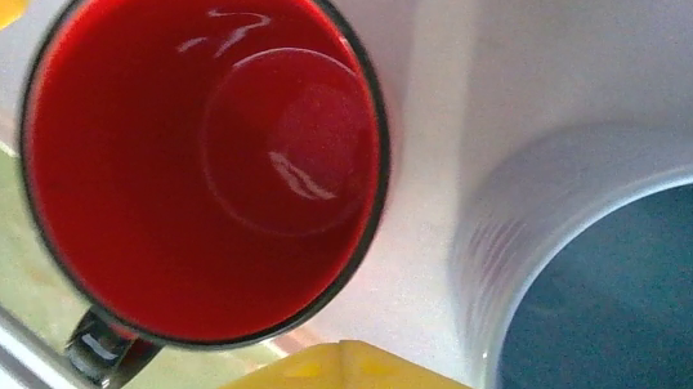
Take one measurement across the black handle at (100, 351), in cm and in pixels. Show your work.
Actual span ≈ 1.9 cm
Opposite edges: (72, 335), (137, 372)
Span in the image = √((137 - 72)² + (372 - 335)²) = 75 px
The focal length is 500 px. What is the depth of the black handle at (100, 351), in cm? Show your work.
Depth = focal length × actual span / span in the image = 500 × 1.9 / 75 = 12.7 cm
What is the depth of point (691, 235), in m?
0.159
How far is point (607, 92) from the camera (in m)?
0.166
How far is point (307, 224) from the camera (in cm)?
18.0
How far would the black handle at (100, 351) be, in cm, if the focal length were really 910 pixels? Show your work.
Depth = focal length × actual span / span in the image = 910 × 1.9 / 75 = 23.1 cm
